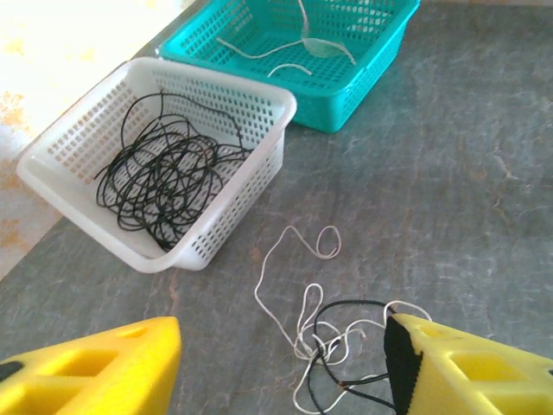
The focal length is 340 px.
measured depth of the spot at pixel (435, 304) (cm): 33.5
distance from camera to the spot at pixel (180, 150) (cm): 55.3
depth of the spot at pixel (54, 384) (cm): 6.1
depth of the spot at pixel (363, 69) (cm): 39.5
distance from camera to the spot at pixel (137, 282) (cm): 44.4
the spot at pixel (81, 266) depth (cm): 48.5
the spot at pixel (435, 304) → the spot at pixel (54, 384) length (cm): 34.6
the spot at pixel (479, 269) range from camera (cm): 34.2
